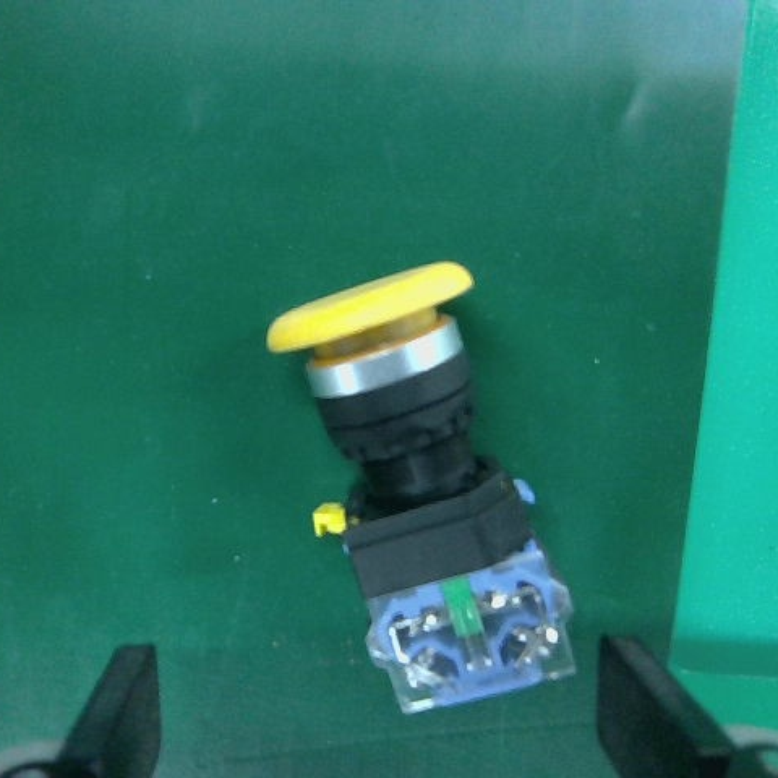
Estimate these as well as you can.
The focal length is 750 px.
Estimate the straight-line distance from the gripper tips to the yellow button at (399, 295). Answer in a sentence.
The yellow button at (399, 295) lies roughly 7.8 cm from the fingertips.
